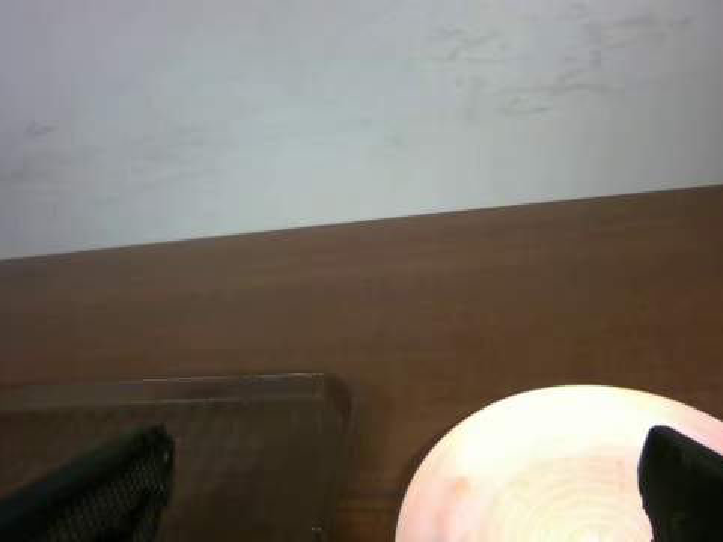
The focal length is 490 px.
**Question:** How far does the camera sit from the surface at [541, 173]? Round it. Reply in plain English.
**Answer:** Close to 22 inches.

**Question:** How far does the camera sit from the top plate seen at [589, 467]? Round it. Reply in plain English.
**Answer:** Close to 10 inches.

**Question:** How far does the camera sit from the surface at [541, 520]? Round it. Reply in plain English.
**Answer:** Close to 9 inches.

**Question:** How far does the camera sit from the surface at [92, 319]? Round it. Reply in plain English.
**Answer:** Close to 21 inches.

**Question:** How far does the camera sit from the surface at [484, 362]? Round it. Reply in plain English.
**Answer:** Close to 14 inches.

